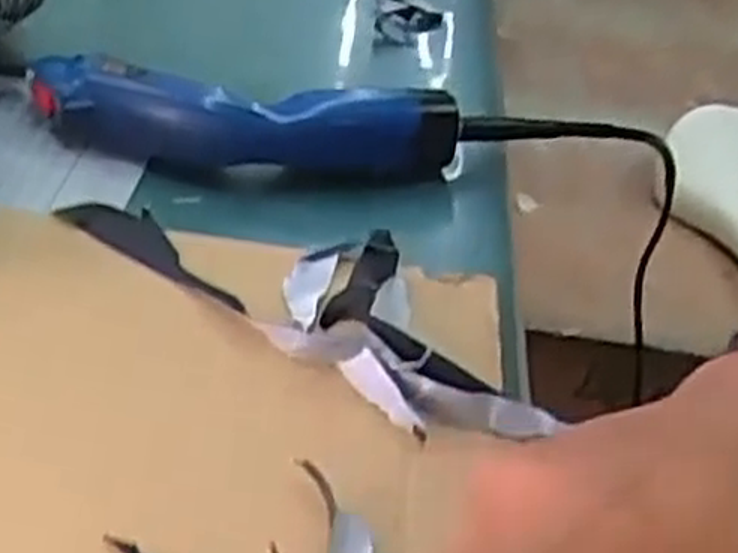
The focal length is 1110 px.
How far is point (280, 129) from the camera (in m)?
0.545
